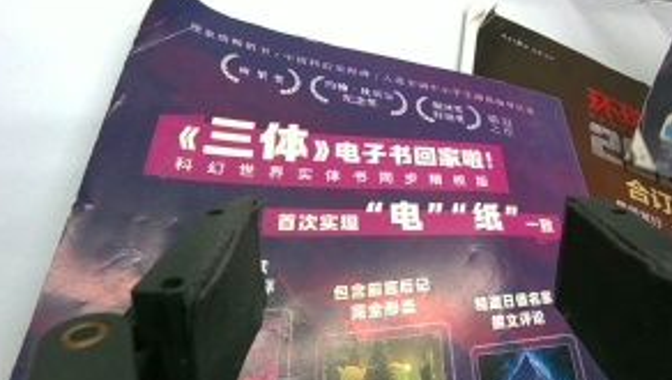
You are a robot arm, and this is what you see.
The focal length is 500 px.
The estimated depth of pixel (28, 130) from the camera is 16 centimeters.
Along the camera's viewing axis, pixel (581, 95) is 26 centimeters out.
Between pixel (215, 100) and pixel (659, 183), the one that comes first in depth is pixel (215, 100).
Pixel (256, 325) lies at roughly 10 centimeters from the camera.
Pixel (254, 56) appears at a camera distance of 20 centimeters.
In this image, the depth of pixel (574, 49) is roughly 28 centimeters.
